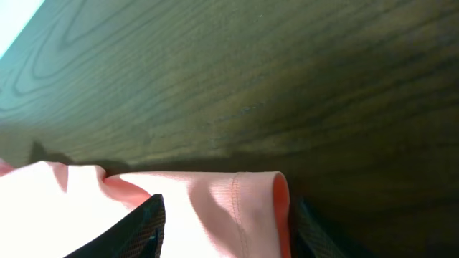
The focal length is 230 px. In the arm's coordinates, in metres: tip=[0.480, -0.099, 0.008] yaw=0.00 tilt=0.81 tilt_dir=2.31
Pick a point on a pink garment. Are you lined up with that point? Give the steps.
Pink garment: at (64, 203)
Going straight down, the gripper lands at: (227, 213)
Error right in the image: about -0.165 m
Error up in the image: about -0.014 m (as if seen from straight overhead; perspective puts the point's pixel above the landing spot)
Image right, in the arm's axes = (cos(yaw), sin(yaw)) = (cos(0.00), sin(0.00)) = (1.000, 0.000)
Image up, in the arm's axes = (-sin(yaw), cos(yaw)) = (0.000, 1.000)
Move = error right * image right + error up * image up = -0.165 * (1.000, 0.000) + (-0.014) * (0.000, 1.000) = (-0.165, -0.014) m
Goal = tip + move = (0.480, -0.099) + (-0.165, -0.014) = (0.315, -0.113) m
Distance to move = sqrt((-0.165)^2 + (-0.014)^2) = 0.166 m
Lined up (within 0.02 m)? 0.166 >= 0.02, so no
